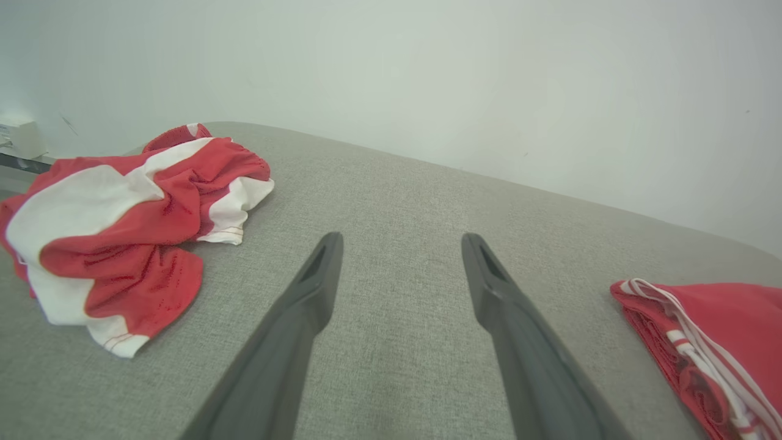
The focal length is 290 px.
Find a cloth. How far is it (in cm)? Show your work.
Location: (101, 217)
Opposite edges: (83, 157), (198, 289)
Apparent size = √((198 - 83)² + (289 - 157)²) = 175 px
True size ≈ 10.5 cm
Distance from the camera = focal length · true size / apparent size = 290 · 10.5 / 175 = 17.4 cm
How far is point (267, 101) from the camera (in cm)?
59.3
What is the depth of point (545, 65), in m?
0.518
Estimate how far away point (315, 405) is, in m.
0.155
